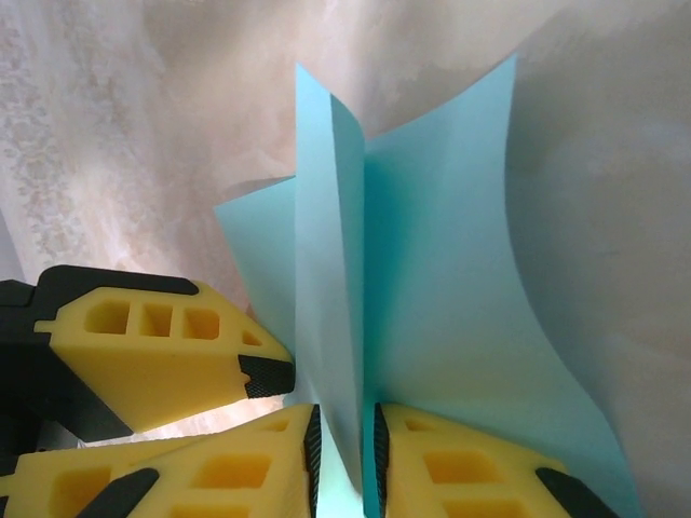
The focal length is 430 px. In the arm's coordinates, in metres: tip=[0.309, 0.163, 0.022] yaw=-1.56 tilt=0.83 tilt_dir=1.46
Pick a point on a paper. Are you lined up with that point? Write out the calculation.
Paper: at (457, 345)
Where the gripper would land if it went straight down: (348, 424)
Error right in the image ~ 0.018 m
Error up in the image ~ 0.025 m
Image right, in the arm's axes = (cos(yaw), sin(yaw)) = (cos(-1.56), sin(-1.56)) = (0.011, -1.000)
Image up, in the arm's axes = (-sin(yaw), cos(yaw)) = (1.000, 0.011)
Move = error right * image right + error up * image up = 0.018 * (0.011, -1.000) + 0.025 * (1.000, 0.011) = (0.025, -0.018) m
Target = tip + move = (0.309, 0.163) + (0.025, -0.018) = (0.334, 0.145) m
Length of the move = sqrt(0.025**2 + (-0.018)**2) = 0.031 m
Lined up (within 0.02 m)? 0.031 >= 0.02, so no
